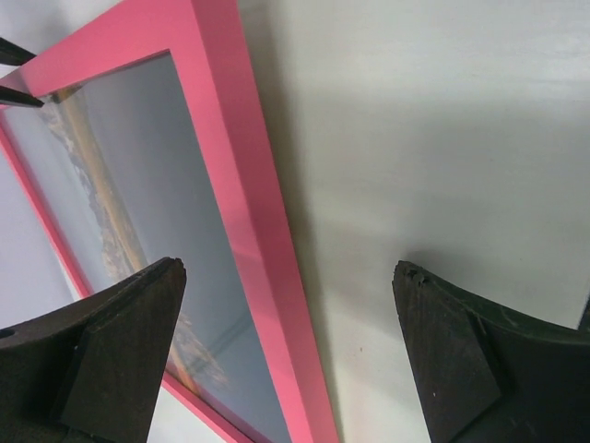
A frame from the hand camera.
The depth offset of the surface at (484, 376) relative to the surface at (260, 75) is -7.9 cm.
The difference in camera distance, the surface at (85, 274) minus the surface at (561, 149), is 36.7 cm.
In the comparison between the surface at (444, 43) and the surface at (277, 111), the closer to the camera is the surface at (444, 43).
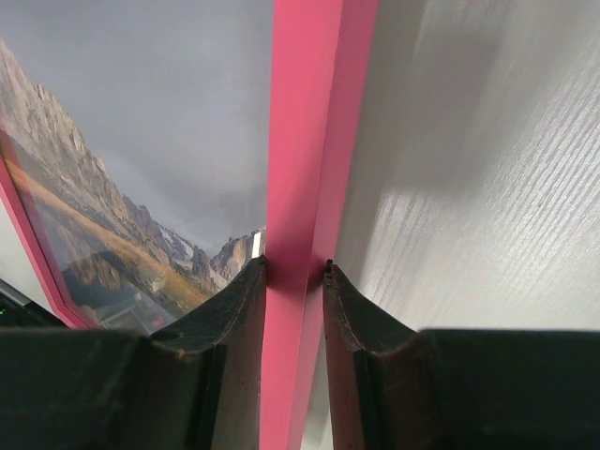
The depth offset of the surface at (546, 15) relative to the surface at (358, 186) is -5.9 cm.
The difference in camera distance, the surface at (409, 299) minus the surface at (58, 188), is -10.7 cm.
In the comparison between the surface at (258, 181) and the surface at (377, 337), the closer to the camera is the surface at (377, 337).
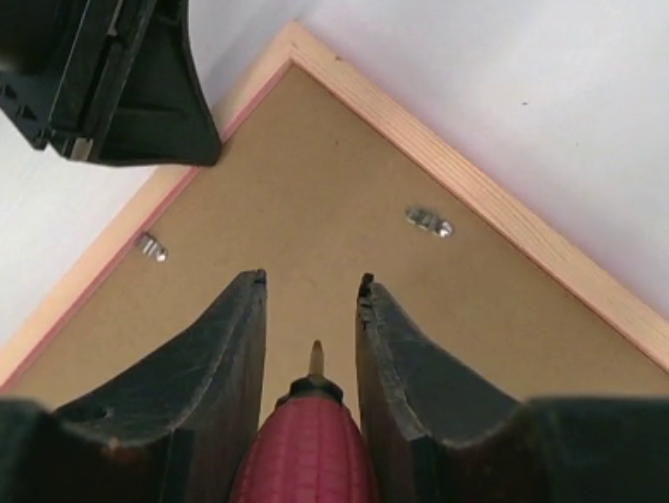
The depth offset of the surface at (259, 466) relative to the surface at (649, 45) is -19.6 cm.
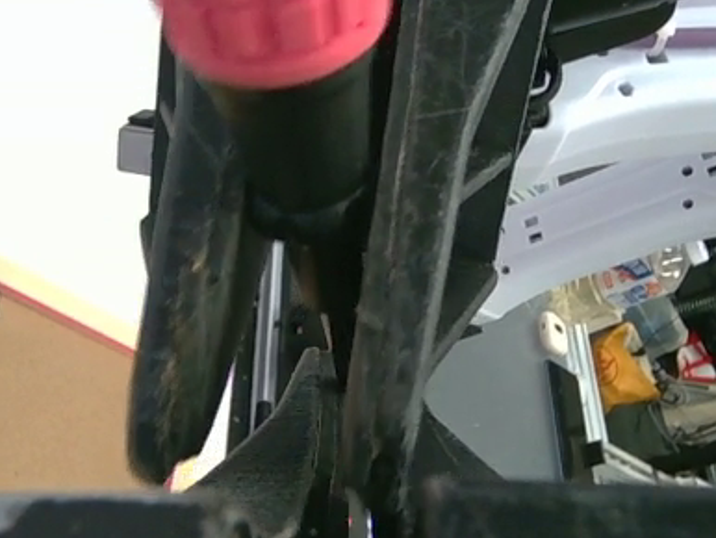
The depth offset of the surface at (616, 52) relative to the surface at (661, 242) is -13.0 cm.
